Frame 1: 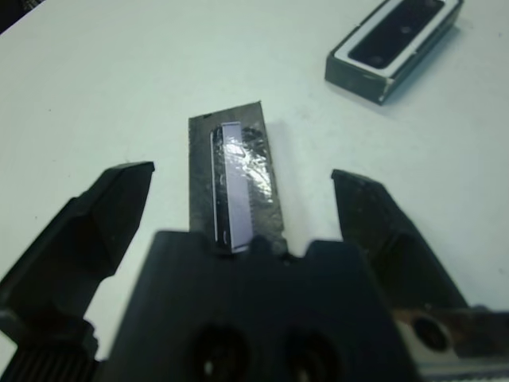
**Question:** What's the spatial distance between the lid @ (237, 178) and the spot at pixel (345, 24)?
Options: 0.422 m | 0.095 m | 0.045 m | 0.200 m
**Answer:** 0.200 m

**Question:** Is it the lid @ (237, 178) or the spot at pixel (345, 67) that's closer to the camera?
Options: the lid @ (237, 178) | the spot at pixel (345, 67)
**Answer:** the lid @ (237, 178)

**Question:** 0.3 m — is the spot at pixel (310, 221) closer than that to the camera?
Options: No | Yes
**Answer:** Yes

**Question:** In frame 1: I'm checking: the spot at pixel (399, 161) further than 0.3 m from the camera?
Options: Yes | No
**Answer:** No

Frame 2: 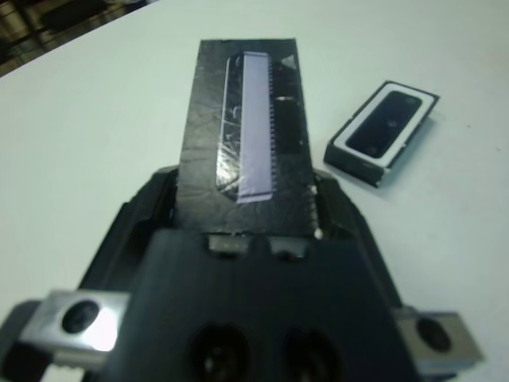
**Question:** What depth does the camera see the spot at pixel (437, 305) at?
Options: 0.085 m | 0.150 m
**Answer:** 0.150 m

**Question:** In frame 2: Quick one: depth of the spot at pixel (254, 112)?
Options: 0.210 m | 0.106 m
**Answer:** 0.106 m

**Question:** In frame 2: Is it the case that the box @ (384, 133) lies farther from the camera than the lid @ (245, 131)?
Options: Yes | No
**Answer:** Yes

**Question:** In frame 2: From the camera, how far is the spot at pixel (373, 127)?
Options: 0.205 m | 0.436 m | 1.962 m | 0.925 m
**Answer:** 0.205 m

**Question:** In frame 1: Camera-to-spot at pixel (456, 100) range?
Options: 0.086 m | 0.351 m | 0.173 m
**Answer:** 0.173 m

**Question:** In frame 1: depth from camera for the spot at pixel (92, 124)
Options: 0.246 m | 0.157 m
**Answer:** 0.246 m

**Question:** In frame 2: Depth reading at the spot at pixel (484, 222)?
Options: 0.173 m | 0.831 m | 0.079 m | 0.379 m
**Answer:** 0.173 m

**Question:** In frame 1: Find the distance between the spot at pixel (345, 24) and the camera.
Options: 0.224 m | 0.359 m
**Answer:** 0.224 m

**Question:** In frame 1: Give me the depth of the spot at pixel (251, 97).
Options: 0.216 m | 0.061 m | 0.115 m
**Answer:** 0.216 m

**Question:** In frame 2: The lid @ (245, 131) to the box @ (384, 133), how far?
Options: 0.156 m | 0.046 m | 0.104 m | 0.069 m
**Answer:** 0.156 m

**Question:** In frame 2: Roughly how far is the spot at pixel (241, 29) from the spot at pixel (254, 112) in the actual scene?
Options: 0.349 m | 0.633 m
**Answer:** 0.349 m

